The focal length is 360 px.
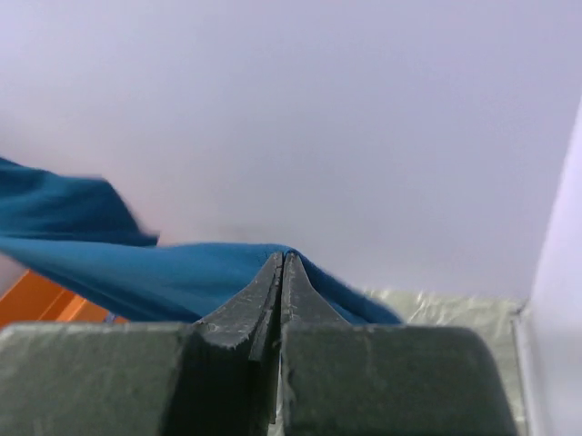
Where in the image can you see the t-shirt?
[137,267]

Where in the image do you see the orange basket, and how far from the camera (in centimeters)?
(45, 304), 93.5 centimeters

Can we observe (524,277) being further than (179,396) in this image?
Yes

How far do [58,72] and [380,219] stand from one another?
24.40 inches

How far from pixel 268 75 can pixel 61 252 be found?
38.0 cm

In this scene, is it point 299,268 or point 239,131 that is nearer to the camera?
point 299,268

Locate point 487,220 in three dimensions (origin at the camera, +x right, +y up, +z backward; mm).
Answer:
(308, -7, -578)

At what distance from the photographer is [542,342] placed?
0.583 meters

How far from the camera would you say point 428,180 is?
1.826 feet

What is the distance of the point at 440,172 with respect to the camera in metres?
0.541

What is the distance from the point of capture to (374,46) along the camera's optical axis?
437 millimetres

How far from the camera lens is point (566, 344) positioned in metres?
0.474

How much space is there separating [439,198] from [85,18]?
0.603 metres

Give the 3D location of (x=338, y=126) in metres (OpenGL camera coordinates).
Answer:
(0.060, 0.133, -0.534)

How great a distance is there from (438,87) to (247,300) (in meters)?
0.445

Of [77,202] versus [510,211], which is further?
[510,211]

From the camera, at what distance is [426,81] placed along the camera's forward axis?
0.449 metres

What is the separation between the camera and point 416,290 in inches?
29.15

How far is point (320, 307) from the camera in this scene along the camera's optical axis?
8.9 centimetres
